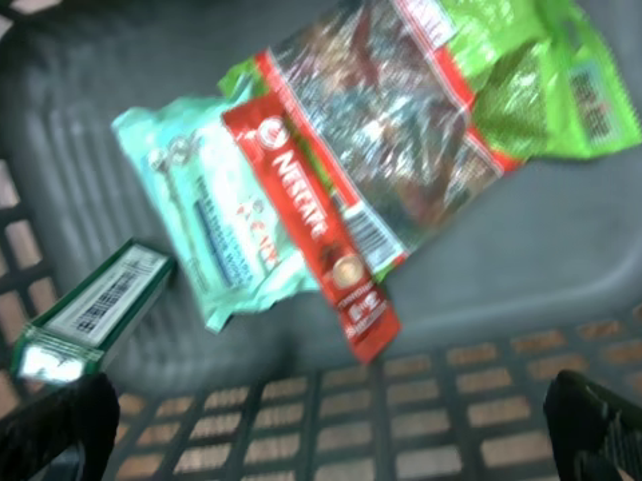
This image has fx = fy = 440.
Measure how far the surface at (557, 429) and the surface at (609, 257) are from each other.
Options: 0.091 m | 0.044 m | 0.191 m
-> 0.191 m
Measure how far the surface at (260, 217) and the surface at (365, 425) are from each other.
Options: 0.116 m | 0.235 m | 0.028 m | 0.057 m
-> 0.116 m
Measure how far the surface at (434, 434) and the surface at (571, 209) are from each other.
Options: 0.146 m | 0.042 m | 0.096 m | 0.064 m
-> 0.146 m
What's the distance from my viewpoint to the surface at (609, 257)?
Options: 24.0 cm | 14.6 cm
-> 24.0 cm
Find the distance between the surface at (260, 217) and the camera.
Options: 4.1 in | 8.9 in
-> 8.9 in
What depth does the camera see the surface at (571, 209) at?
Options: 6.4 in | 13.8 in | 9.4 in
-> 9.4 in
